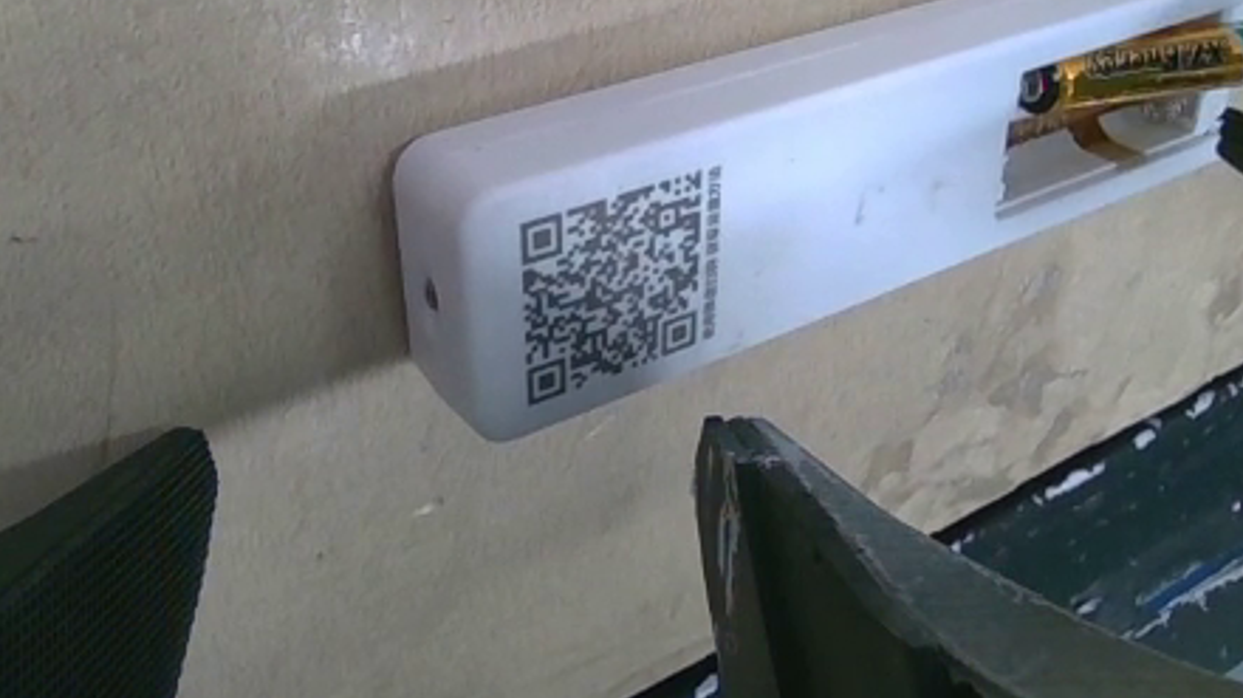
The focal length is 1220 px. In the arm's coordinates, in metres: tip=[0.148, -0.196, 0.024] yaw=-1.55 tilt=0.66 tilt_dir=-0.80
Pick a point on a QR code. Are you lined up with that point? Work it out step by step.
QR code: pixel (620, 252)
Going straight down, the gripper lands at: (470, 436)
Error right in the image ≈ 0.018 m
Error up in the image ≈ 0.022 m
Image right, in the arm's axes = (cos(yaw), sin(yaw)) = (cos(-1.55), sin(-1.55)) = (0.021, -1.000)
Image up, in the arm's axes = (-sin(yaw), cos(yaw)) = (1.000, 0.021)
Move = error right × image right + error up × image up = 0.018 × (0.021, -1.000) + 0.022 × (1.000, 0.021) = (0.022, -0.018) m
Target = tip + move = (0.148, -0.196) + (0.022, -0.018) = (0.170, -0.214) m
Length of the move = √(0.022² + (-0.018)²) = 0.028 m
Lined up (within 0.02 m)? 0.028 ≥ 0.02, so no
